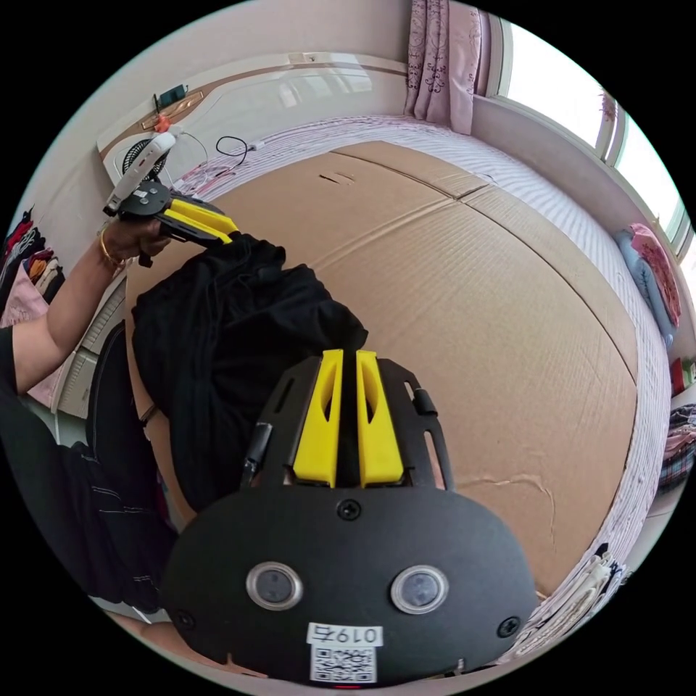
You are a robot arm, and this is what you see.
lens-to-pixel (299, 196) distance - 40.5 centimeters.
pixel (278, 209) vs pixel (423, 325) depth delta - 12.9 centimeters.
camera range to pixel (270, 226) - 35.9 centimeters.
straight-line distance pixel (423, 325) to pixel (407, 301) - 4.1 centimeters.
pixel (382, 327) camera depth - 25.8 centimeters.
